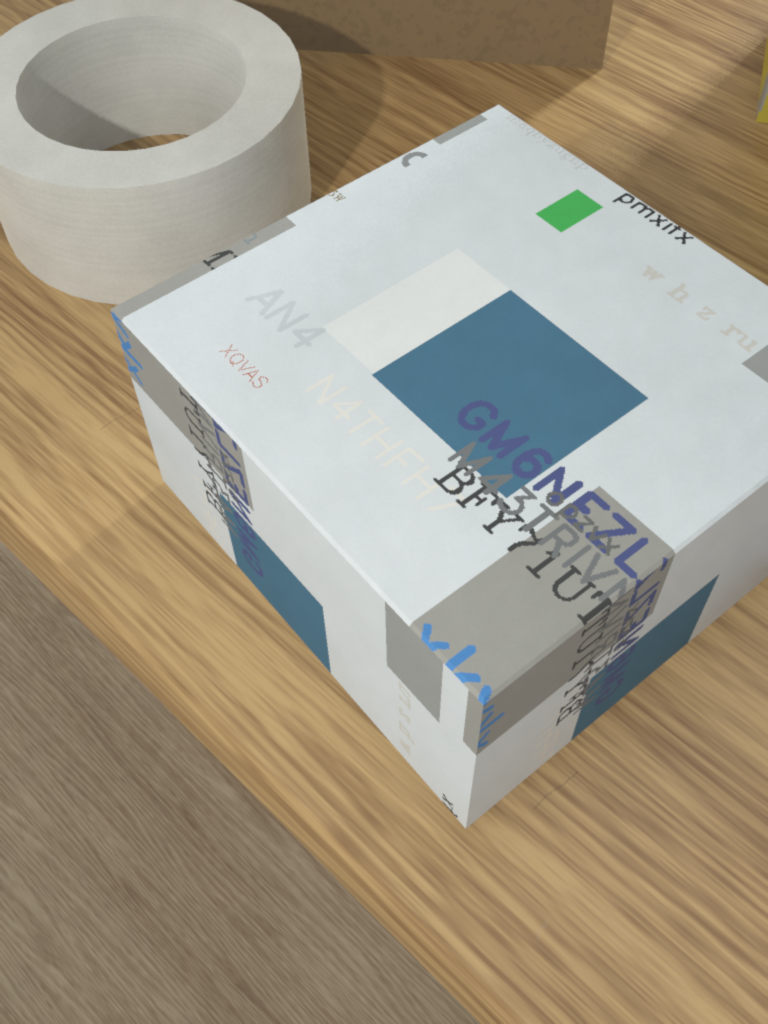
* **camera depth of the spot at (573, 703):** 24 centimeters
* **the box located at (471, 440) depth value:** 23 centimeters
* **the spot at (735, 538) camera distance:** 24 centimeters
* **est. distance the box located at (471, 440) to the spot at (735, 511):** 6 centimeters
